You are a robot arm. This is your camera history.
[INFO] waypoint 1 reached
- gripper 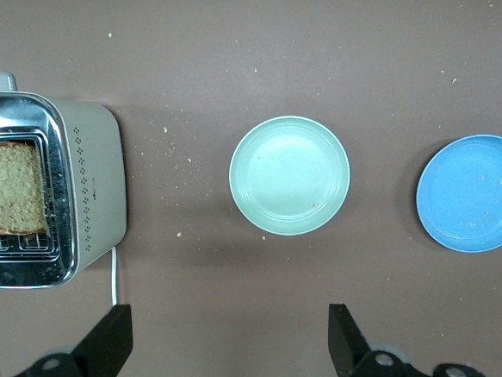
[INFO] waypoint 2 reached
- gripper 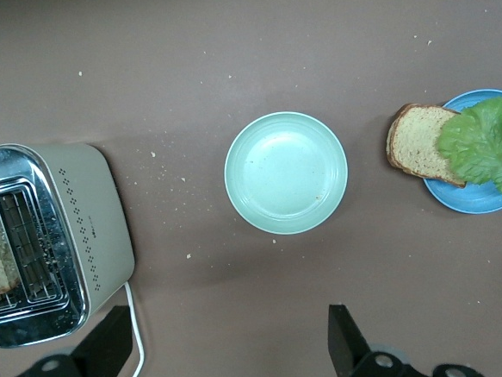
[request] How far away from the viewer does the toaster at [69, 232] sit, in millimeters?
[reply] 403
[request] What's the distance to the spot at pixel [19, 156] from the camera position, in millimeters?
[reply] 383
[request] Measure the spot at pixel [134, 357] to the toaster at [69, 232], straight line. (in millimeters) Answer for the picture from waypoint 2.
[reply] 326
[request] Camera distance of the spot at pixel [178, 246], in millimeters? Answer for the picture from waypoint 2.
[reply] 581
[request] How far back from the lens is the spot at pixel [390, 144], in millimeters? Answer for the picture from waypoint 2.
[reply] 500
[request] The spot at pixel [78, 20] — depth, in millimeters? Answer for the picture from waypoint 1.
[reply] 544
